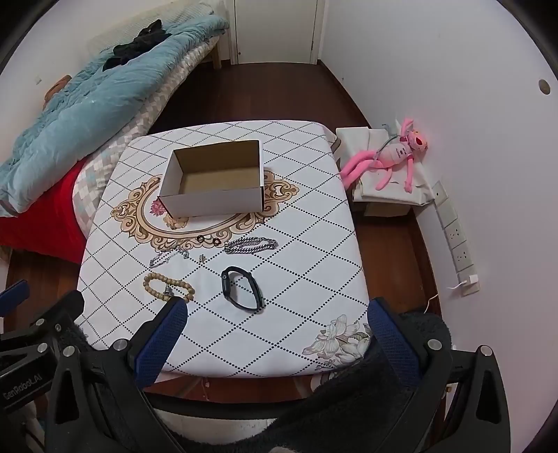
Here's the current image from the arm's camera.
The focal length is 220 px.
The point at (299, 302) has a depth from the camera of 31.7 cm.
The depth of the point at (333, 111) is 131.1 cm.
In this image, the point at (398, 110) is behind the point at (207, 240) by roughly 43.9 cm.
